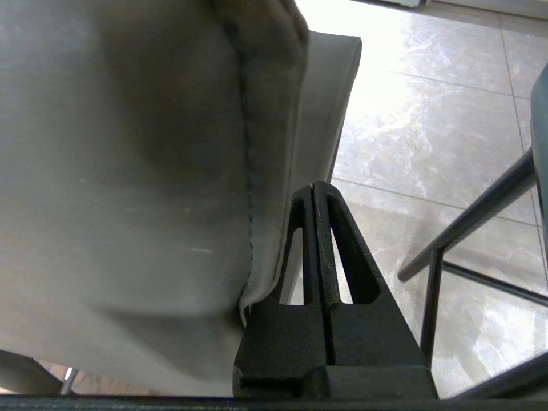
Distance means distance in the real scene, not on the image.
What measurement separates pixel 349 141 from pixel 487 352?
68.9cm

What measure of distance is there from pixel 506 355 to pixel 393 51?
1.214 m

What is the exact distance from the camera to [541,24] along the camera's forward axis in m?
1.596

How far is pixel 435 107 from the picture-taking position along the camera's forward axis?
4.258ft

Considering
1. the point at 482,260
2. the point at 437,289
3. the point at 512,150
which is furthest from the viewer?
the point at 512,150

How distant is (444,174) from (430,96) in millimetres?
392

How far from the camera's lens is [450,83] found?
4.549ft

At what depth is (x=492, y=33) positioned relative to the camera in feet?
5.166

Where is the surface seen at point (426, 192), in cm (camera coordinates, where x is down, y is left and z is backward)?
(-3.8, -44.1, -105.3)

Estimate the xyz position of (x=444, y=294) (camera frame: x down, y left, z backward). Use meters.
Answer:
(0.211, -0.404, -0.855)

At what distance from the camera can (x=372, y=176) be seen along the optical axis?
3.558 ft

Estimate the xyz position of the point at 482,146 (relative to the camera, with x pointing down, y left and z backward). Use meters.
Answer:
(-0.192, -0.683, -1.181)

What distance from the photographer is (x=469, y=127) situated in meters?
1.239

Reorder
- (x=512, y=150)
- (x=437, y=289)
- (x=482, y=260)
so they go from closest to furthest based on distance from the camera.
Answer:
(x=437, y=289)
(x=482, y=260)
(x=512, y=150)

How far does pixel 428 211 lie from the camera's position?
3.321 feet

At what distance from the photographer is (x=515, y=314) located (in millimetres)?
833

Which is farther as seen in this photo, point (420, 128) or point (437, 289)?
point (420, 128)

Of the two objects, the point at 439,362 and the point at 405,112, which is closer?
the point at 439,362

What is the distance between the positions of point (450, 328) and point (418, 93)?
34.69 inches

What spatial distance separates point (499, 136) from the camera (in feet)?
3.976

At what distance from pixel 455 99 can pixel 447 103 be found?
4.3 cm

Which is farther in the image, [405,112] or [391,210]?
[405,112]

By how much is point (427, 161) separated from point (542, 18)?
109.5 centimetres
